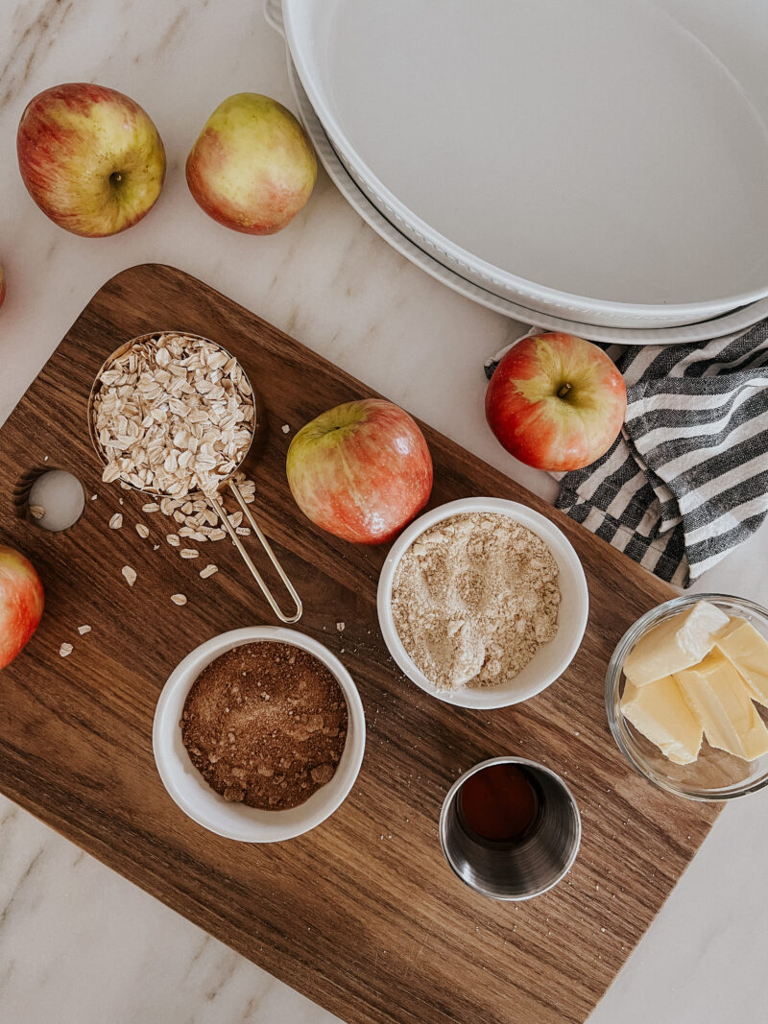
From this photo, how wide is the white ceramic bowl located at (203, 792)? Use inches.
I'd say 4 inches.

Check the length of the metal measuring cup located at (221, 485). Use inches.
It's about 6 inches long.

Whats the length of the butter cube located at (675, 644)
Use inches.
Around 2 inches long.

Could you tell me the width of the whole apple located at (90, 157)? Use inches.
Best guess: 3 inches.

